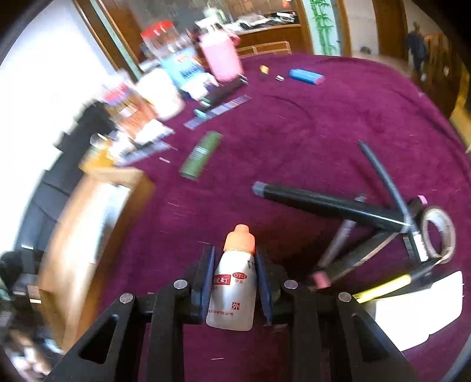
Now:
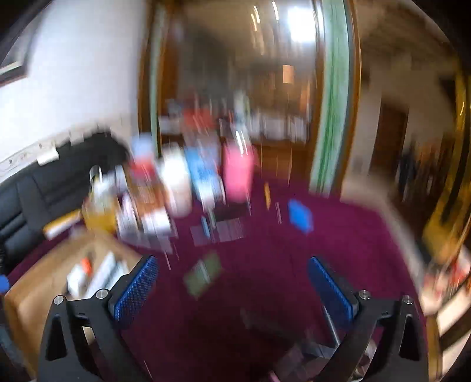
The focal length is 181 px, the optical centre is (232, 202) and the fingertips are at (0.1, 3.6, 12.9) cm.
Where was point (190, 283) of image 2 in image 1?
[188, 166]
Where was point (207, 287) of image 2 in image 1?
[207, 161]
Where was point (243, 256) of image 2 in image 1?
[245, 119]
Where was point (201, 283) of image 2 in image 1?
[200, 161]
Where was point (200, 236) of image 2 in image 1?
[195, 122]
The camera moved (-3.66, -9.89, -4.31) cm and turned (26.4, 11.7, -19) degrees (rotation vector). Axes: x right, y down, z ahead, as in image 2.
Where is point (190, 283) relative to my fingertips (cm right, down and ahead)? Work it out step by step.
Same point in image 1: (188, 166)
Lens distortion: too large to triangulate
Estimated depth: about 25.8 cm
Right of the camera: about -6.6 cm
Down from the camera: about 12.7 cm
Offset = (right, down, depth) - fingertips = (-6.6, 12.7, 25.8) - (0.1, 3.6, 12.9) = (-6.7, 9.1, 12.9) cm
Between the fingers? no
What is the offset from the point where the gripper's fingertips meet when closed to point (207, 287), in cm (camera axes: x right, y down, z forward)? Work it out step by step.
Same point in image 1: (207, 161)
Lens distortion: too large to triangulate
Estimated depth: about 26.3 cm
Right of the camera: about -4.0 cm
Down from the camera: about 13.6 cm
Offset = (right, down, depth) - fingertips = (-4.0, 13.6, 26.3) - (0.1, 3.6, 12.9) = (-4.1, 10.0, 13.4) cm
Between the fingers? no
